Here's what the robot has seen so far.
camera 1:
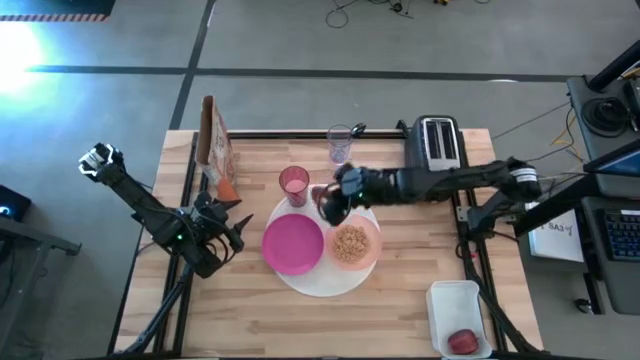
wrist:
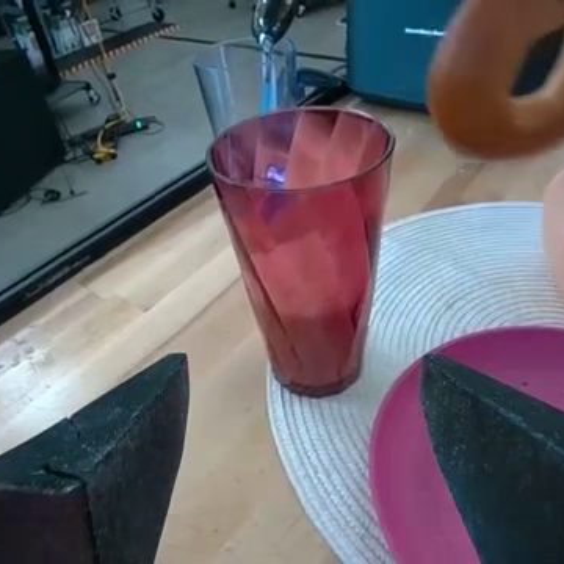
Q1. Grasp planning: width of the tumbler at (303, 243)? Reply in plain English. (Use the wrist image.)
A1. 7 centimetres, roughly.

